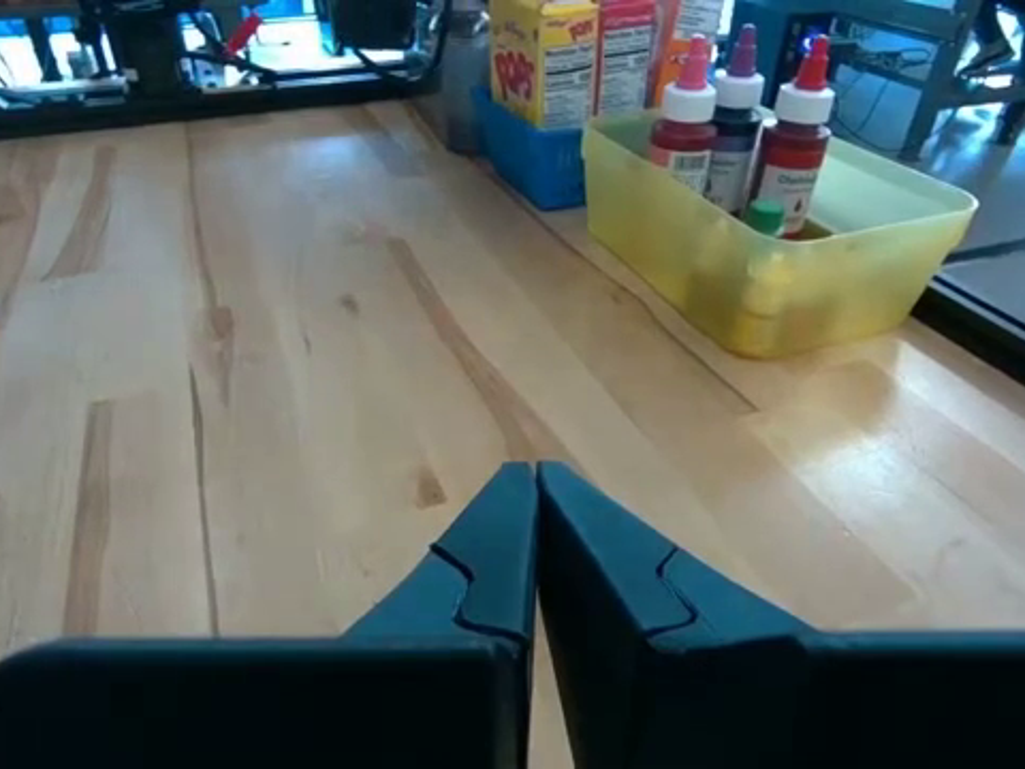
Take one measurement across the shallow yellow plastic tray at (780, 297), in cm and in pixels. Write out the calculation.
Physical span ~ 18.7 cm
Edges: (587, 219), (938, 267)
Span in the image = sqrt((938 - 587)**2 + (267 - 219)**2) = 354 px
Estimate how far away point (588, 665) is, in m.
0.079
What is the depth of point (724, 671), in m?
0.048
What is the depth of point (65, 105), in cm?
59.2
